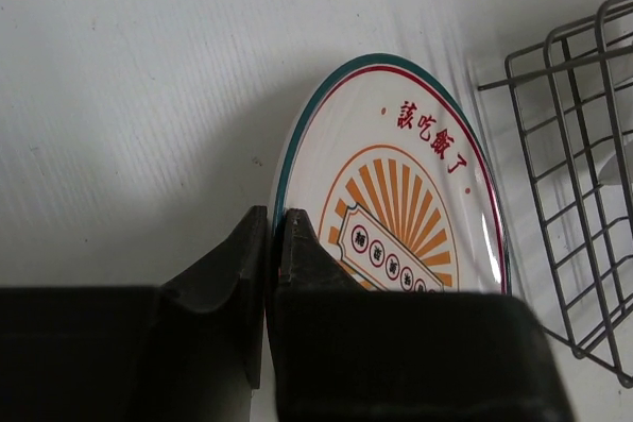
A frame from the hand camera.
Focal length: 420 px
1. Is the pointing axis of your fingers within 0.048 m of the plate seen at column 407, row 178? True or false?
false
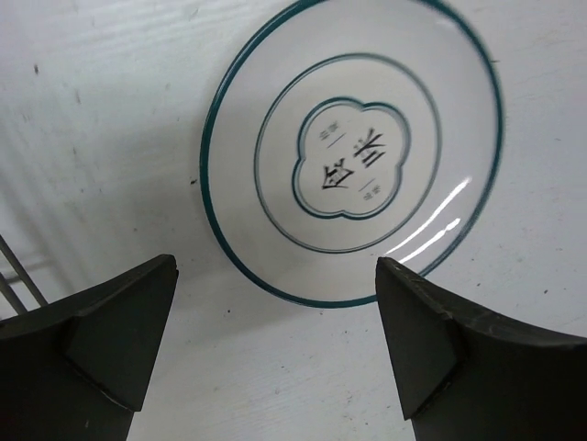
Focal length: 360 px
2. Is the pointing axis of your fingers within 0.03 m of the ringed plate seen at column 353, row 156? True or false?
false
